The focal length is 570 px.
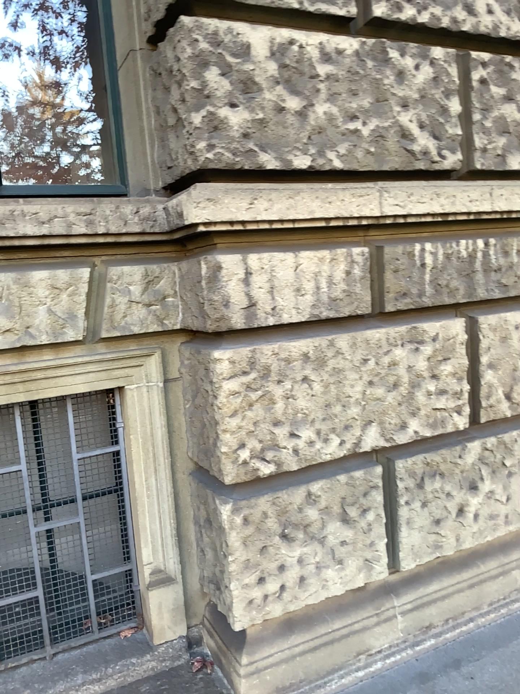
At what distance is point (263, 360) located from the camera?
1918mm

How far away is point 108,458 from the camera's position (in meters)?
2.25

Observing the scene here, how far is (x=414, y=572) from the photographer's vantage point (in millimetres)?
2314

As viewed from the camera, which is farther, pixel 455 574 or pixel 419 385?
pixel 455 574

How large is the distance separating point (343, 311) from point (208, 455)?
0.70 meters

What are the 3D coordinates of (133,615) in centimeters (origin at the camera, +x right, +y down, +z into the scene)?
(-50, 110, 230)

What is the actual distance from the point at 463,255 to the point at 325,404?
847mm

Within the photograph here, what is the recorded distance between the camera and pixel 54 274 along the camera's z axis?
1919 millimetres

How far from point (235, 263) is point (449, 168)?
0.96 meters

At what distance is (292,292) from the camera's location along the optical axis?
6.43 ft

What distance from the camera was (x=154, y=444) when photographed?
2160 mm

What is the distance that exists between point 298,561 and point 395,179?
1419 millimetres

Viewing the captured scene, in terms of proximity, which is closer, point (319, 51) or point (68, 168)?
point (319, 51)

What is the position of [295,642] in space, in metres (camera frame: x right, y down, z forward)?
(0.13, 1.09, 2.06)

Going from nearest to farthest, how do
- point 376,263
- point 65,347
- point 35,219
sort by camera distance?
point 35,219 → point 65,347 → point 376,263

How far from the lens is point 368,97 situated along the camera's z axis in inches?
80.1

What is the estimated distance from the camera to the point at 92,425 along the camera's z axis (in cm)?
221

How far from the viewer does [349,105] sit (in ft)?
6.58

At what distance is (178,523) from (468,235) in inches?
63.9

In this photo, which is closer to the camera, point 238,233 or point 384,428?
point 238,233

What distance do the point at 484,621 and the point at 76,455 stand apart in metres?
1.80

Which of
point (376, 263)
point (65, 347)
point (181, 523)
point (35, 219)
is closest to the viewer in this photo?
point (35, 219)

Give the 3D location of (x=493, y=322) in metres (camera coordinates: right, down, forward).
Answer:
(0.98, -0.07, 2.40)
